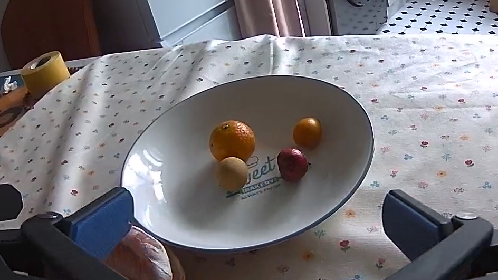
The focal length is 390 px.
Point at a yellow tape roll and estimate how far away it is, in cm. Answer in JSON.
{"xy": [46, 71], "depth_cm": 58.4}
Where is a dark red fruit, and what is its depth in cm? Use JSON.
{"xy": [291, 164], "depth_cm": 31.0}
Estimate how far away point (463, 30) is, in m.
1.98
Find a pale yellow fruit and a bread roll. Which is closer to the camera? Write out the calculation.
Pale yellow fruit: at (233, 173), depth: about 31.2 cm
Bread roll: at (144, 264), depth: about 22.5 cm
Comparison: 22.5 < 31.2
Closer: bread roll
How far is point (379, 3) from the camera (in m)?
2.10
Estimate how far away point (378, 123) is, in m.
0.36
